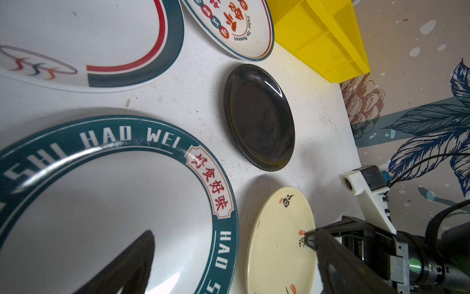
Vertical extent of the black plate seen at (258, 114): 1.8 centimetres
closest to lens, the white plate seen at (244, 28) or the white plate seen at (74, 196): the white plate seen at (74, 196)
